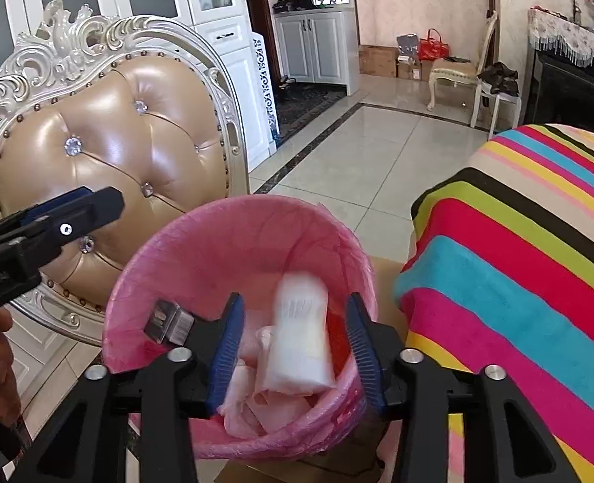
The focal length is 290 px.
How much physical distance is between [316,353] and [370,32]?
4.286 meters

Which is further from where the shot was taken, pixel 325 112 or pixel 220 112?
pixel 325 112

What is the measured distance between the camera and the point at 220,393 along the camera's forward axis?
0.076m

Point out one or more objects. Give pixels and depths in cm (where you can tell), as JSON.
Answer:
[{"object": "tufted beige chair", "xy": [105, 147], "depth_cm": 30.5}, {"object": "pink liner", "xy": [208, 240], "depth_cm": 30.9}, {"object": "striped cloth", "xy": [547, 259]}, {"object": "white paper cup", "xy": [301, 337], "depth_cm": 26.6}]

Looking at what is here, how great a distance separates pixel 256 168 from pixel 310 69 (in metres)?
1.711

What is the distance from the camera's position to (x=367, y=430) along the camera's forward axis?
0.302 metres

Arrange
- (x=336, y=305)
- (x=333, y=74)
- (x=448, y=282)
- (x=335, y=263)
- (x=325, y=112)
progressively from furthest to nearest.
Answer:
1. (x=333, y=74)
2. (x=325, y=112)
3. (x=336, y=305)
4. (x=335, y=263)
5. (x=448, y=282)

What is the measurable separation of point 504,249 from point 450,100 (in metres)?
3.064

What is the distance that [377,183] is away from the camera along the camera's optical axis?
1.611 m

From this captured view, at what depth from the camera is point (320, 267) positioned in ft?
1.000

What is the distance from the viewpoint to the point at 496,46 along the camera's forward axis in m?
1.598

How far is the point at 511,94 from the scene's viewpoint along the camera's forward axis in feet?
4.923

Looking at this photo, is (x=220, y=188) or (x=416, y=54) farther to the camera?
(x=416, y=54)

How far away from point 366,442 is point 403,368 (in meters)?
0.315

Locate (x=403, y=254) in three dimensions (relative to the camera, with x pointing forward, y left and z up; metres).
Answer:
(1.227, -0.480, -0.062)

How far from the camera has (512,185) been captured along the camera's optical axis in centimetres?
31.1

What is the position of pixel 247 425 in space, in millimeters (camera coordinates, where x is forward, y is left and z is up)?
(256, 52, -197)

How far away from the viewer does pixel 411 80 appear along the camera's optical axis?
3.101 meters
